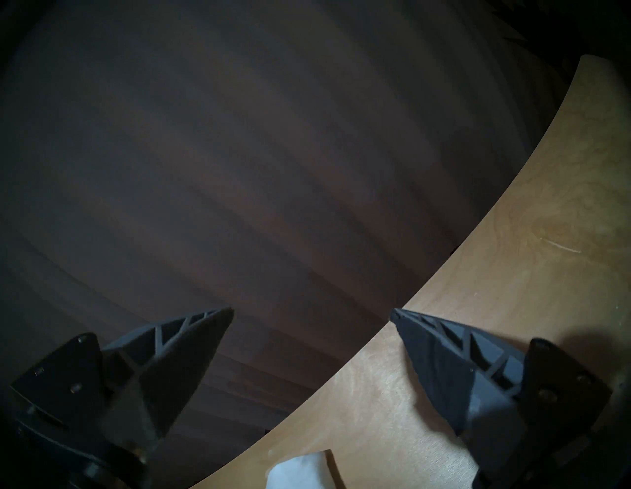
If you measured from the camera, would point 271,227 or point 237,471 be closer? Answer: point 237,471
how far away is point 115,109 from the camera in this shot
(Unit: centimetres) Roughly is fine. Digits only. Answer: 47
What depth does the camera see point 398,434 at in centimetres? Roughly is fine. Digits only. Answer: 17
